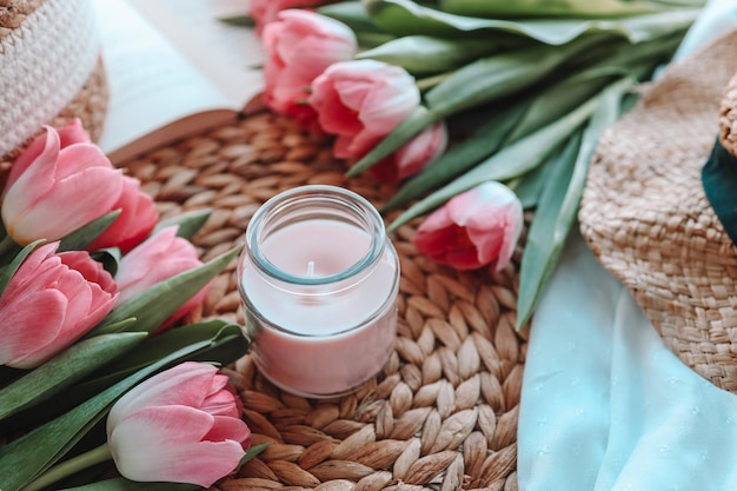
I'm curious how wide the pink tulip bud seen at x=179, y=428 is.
~4 cm
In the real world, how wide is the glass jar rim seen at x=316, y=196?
~6 cm
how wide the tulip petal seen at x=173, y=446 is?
~3 cm
